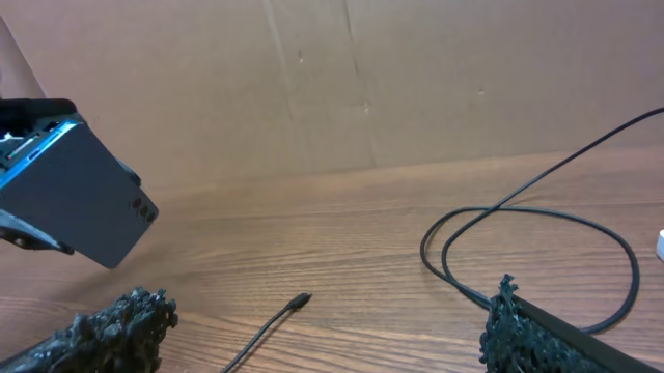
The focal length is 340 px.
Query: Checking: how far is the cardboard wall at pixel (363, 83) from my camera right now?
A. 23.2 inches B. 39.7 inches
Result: A
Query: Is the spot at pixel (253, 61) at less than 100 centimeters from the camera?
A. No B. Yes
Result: B
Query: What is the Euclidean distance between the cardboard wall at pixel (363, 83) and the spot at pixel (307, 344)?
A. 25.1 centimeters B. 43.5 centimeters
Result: B
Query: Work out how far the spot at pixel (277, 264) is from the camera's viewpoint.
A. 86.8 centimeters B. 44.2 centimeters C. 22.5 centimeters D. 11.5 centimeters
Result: B
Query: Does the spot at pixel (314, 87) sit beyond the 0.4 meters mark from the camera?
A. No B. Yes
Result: B
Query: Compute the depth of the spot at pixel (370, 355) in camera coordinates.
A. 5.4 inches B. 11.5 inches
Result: B
